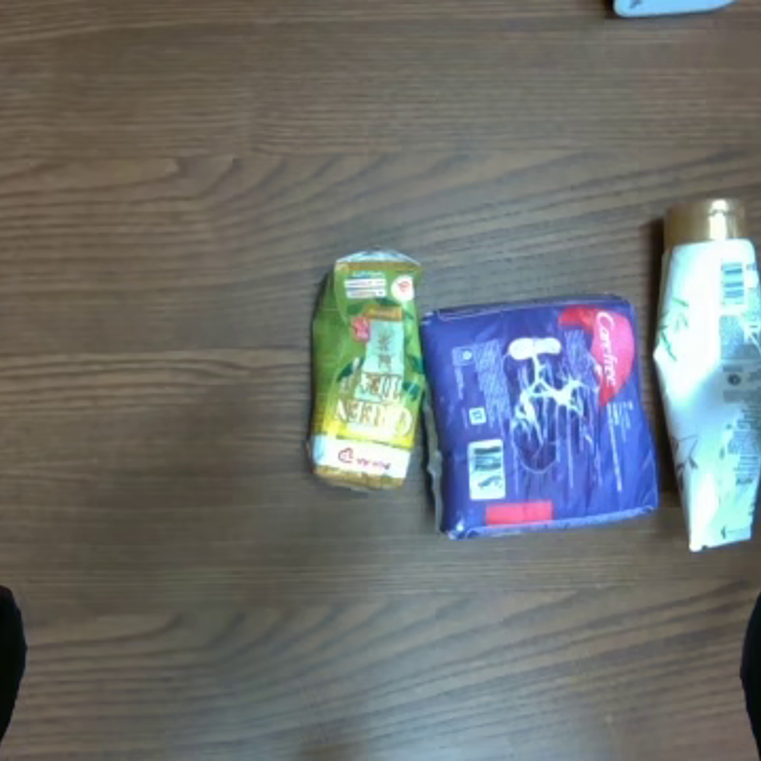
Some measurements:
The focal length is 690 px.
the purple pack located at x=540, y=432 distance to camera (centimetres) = 37.8
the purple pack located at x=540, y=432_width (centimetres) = 11.9
